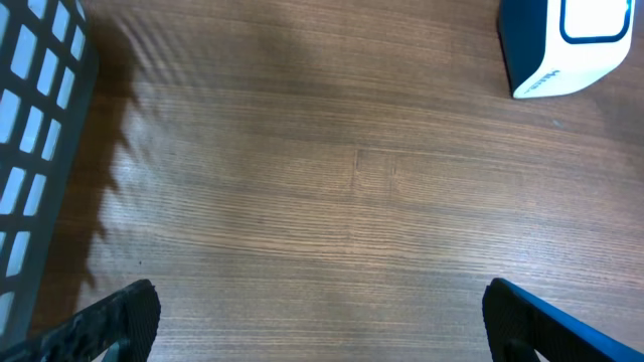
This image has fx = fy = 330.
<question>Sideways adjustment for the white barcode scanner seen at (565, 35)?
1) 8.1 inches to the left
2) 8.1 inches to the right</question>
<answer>2</answer>
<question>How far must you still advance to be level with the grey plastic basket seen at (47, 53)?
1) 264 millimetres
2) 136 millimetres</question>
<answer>2</answer>
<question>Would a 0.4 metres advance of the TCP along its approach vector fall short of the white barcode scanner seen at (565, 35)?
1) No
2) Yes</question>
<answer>1</answer>
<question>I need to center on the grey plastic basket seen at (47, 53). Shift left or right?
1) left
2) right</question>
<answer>1</answer>
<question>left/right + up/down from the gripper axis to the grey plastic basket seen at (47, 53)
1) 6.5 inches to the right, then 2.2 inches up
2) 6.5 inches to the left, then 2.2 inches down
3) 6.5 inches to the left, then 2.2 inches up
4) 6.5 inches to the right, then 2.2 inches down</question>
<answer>3</answer>
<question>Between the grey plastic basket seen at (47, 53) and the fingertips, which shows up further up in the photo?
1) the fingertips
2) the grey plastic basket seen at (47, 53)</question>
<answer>2</answer>
